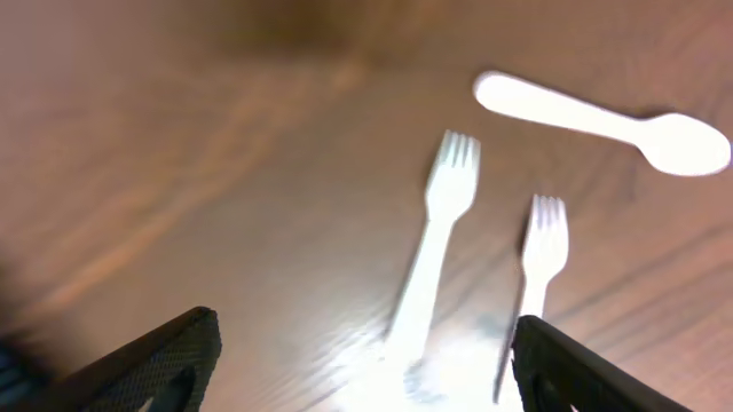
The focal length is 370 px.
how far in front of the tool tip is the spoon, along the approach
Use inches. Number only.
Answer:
6.5
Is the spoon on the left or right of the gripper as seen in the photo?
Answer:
right
